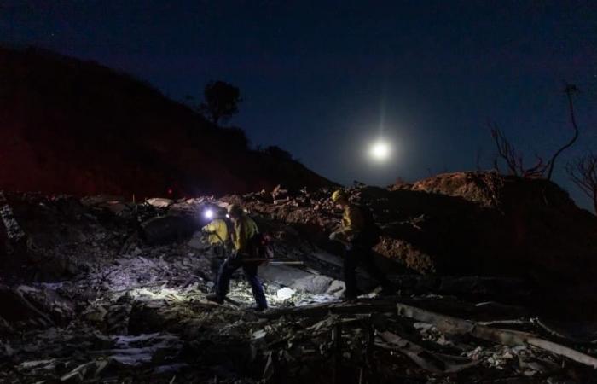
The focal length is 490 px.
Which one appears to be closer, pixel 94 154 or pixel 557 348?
pixel 557 348

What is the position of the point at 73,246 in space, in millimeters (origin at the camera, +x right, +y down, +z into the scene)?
(-4201, 1012, 9242)

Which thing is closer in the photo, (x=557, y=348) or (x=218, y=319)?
(x=557, y=348)

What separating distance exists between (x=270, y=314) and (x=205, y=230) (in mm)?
1853

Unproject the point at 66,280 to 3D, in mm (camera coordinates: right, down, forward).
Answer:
(-3886, 1481, 8297)

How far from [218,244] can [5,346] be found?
333 cm

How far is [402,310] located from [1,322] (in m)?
5.02

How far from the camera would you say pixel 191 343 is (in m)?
5.49

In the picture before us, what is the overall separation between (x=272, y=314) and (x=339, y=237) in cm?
155

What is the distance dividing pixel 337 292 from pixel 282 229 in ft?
7.09

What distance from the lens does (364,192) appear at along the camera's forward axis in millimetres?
11516

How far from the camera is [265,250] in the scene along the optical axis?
732 centimetres

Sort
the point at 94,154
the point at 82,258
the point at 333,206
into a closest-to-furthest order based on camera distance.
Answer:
the point at 82,258 < the point at 333,206 < the point at 94,154

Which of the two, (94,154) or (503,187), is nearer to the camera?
(503,187)

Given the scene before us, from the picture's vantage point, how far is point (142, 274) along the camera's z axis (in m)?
8.74

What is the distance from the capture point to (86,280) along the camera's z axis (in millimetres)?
8328

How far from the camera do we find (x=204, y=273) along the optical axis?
9148 millimetres

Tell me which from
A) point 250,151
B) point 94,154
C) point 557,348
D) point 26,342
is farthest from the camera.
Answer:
point 250,151

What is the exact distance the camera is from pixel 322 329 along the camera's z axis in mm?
5047

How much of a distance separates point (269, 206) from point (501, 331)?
6891 mm

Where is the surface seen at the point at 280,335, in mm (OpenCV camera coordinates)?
(-197, 1546, 5320)

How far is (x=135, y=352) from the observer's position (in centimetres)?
531

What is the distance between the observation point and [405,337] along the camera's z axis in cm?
505
